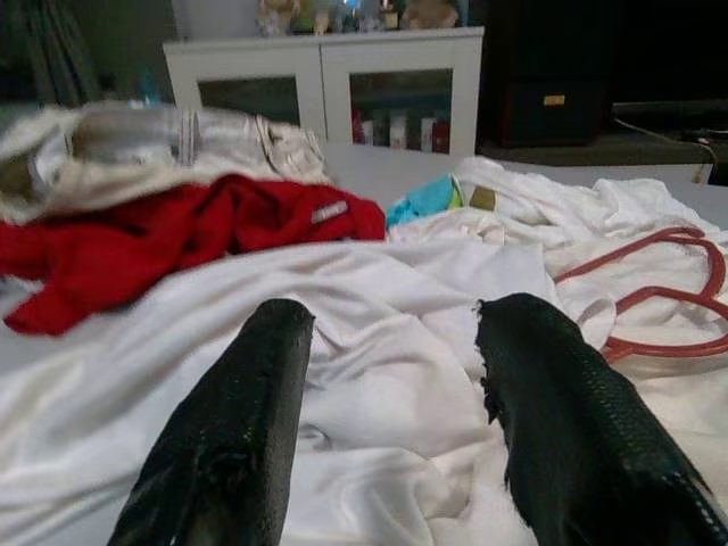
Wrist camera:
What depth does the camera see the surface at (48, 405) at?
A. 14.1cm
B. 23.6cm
B.
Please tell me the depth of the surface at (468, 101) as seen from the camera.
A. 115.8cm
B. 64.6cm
A.
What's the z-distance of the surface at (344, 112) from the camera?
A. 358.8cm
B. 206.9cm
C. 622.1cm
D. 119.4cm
D.
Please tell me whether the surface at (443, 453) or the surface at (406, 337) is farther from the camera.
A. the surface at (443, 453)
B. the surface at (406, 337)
B.
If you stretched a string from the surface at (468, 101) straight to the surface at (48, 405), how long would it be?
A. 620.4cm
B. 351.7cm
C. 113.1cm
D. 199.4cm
C.
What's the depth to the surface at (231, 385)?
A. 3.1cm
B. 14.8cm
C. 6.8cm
C.
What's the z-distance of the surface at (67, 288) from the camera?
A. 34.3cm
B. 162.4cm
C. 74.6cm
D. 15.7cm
A.
